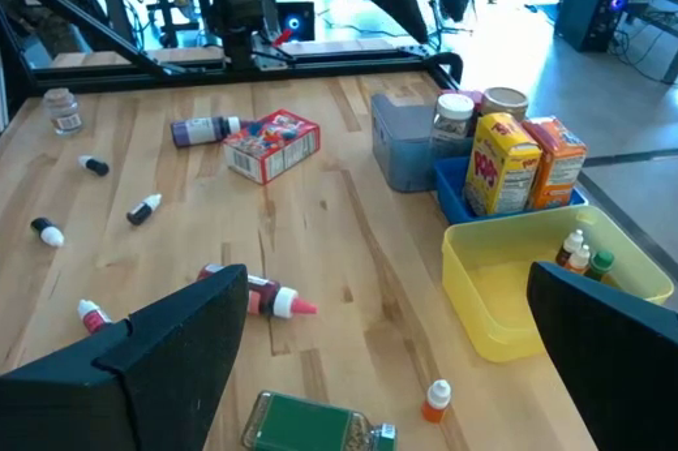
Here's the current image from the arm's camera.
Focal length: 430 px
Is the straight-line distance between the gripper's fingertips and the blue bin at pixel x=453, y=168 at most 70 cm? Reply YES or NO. YES
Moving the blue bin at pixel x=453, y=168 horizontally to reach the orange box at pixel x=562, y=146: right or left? right
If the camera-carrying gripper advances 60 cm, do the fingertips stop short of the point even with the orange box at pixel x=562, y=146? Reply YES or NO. NO
